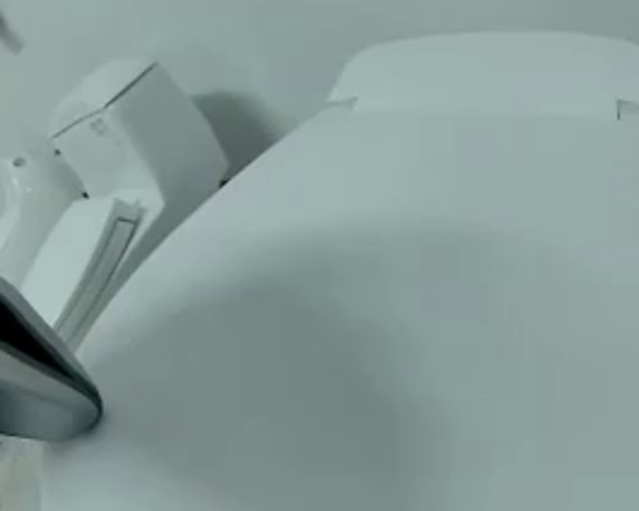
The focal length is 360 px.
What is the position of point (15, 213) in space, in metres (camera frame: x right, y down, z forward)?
(-1.268, -0.258, 1.319)

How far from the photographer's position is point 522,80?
383mm

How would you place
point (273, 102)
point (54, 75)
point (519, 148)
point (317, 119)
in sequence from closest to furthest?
point (519, 148) → point (317, 119) → point (273, 102) → point (54, 75)

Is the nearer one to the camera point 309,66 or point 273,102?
point 309,66

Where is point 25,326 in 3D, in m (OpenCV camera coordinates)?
(-0.142, 0.026, 0.145)

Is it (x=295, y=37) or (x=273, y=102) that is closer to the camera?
(x=295, y=37)

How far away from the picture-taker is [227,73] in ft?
2.931

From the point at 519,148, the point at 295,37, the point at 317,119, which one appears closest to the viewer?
the point at 519,148

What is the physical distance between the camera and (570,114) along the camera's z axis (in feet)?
1.093

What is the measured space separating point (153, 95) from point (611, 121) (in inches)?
30.14

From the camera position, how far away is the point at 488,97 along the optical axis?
388 millimetres

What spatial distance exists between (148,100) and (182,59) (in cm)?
26.1

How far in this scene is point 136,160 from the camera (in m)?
0.742

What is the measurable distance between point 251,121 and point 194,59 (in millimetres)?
219

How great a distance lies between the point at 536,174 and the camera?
0.269 metres

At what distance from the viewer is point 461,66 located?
0.435m

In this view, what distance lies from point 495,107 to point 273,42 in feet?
1.840

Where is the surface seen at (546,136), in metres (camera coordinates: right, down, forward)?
(0.206, -0.120, 0.319)

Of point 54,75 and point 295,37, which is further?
point 54,75

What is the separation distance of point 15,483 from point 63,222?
1203 millimetres

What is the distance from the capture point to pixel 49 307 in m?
0.646

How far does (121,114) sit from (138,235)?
9.71 inches

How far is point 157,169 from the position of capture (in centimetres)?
75.9
